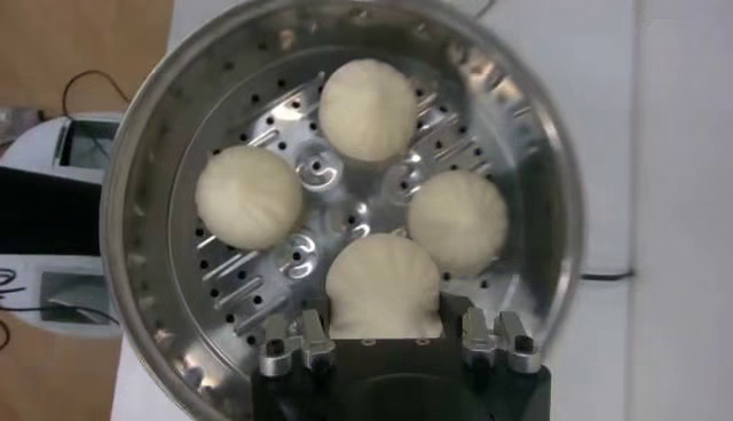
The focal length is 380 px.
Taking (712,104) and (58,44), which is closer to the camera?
(712,104)

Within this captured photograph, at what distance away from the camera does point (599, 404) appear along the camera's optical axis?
436 millimetres

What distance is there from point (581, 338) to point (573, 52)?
0.355 meters

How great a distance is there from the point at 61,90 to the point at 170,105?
51.49 inches

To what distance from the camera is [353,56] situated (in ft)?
1.006

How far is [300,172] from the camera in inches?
11.82

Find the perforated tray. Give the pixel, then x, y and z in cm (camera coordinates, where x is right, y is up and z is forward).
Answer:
[263,275], at (-8.1, -4.4, 29.1)

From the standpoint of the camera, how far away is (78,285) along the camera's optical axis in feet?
3.045

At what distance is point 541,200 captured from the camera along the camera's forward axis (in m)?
0.258

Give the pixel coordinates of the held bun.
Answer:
(381, 288)

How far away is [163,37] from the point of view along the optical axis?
1.218 meters

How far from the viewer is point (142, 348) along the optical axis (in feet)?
0.694

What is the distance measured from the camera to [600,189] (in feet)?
1.507

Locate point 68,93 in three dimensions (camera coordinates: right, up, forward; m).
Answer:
(-0.962, 0.397, 1.191)

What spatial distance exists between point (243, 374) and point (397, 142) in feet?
0.674

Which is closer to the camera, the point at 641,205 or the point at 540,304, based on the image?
the point at 540,304

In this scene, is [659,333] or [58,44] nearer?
[659,333]

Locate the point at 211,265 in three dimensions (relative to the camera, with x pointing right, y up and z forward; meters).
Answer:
(-0.121, -0.037, 0.289)

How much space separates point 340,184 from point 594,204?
0.337 metres
